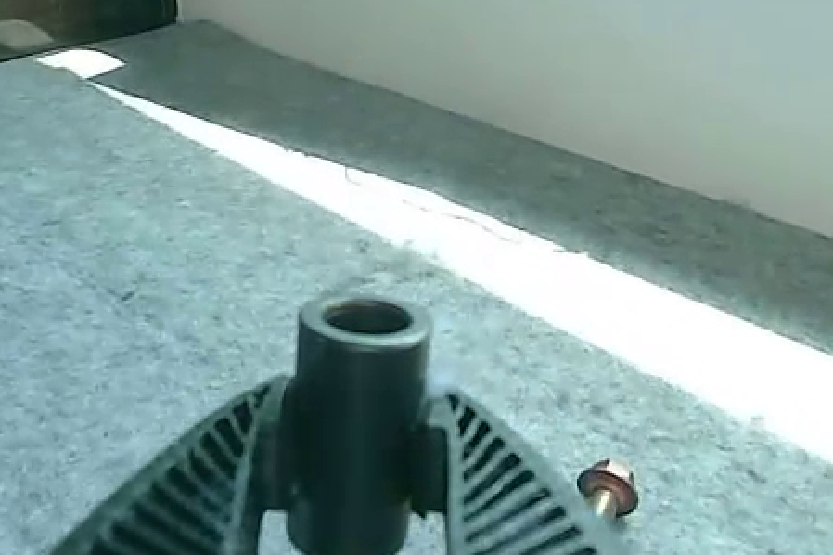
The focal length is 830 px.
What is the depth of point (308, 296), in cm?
39.4
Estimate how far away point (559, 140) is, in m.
0.554
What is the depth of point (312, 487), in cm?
12.1
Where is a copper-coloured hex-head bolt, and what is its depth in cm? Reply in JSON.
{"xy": [607, 483], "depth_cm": 27.9}
